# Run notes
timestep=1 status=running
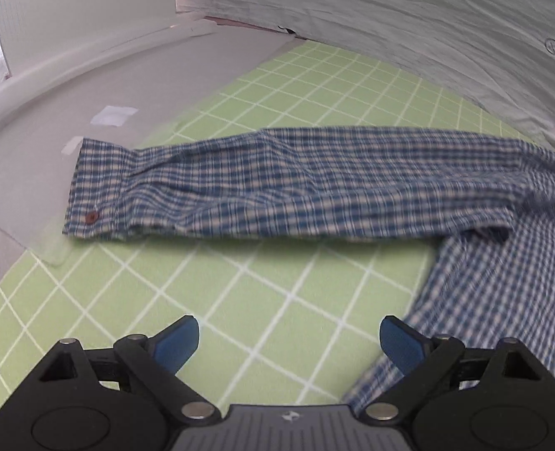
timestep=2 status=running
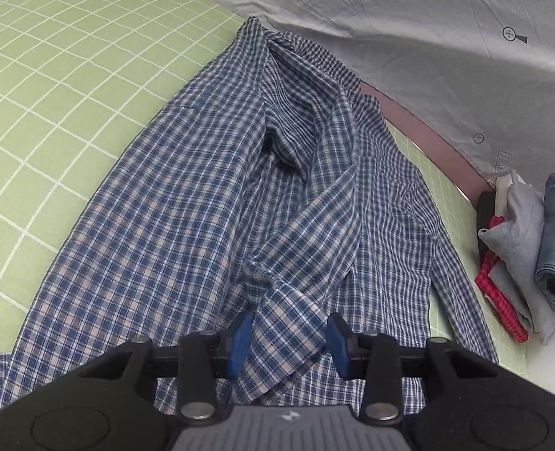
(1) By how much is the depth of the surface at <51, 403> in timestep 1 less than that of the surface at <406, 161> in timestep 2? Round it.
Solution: 0.46 metres
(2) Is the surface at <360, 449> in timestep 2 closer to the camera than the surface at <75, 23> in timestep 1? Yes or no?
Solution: yes
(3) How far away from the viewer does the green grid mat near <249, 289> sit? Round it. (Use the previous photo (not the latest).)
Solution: 0.21 metres
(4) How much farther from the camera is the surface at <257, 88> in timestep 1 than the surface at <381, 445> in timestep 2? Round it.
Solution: 0.33 metres
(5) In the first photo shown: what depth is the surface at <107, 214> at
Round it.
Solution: 0.22 metres
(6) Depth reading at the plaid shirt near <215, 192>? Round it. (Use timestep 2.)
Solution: 0.23 metres
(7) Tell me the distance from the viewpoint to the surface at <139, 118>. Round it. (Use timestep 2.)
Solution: 0.26 metres
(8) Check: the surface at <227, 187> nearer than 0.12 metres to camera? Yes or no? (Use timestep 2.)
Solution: no
